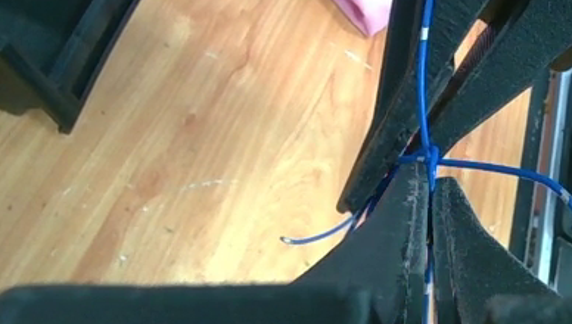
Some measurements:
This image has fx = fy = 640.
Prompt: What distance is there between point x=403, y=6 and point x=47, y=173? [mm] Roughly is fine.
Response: About 249 mm.

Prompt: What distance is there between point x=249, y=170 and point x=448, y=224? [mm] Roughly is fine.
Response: About 325 mm.

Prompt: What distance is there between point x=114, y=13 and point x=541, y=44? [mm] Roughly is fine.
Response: About 298 mm.

